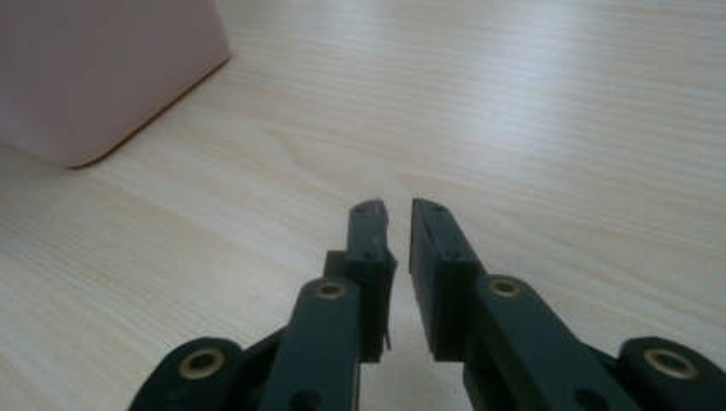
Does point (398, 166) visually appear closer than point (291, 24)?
Yes

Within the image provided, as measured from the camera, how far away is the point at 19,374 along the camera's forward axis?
13.8 cm

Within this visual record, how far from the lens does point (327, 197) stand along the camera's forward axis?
0.179 metres

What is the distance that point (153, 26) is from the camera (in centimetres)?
21.2

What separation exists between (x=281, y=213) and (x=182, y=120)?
0.115 metres

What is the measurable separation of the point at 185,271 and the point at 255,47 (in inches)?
8.10

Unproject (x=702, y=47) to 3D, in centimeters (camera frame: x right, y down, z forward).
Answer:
(20.9, -9.7, 22.8)

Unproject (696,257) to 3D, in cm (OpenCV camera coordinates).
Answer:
(12.4, 1.9, 13.8)

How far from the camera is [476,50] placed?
0.254 m

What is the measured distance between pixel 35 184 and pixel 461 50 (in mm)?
277

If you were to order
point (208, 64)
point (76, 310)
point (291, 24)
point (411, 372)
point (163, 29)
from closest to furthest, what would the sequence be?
point (411, 372)
point (76, 310)
point (163, 29)
point (208, 64)
point (291, 24)

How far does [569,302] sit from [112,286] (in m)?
0.183

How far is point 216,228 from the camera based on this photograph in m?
0.174

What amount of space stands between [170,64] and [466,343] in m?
0.237

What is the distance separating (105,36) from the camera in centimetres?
19.1

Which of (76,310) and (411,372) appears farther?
(76,310)

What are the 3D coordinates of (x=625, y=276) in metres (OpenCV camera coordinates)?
(0.096, 0.026, 0.135)

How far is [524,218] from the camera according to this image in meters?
0.158

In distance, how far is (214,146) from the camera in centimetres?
21.6

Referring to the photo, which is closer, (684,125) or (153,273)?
(153,273)

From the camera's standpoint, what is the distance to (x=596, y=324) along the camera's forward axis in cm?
12.4

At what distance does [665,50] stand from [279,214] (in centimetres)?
25.4

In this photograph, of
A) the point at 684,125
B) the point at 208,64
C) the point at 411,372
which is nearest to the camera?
the point at 411,372
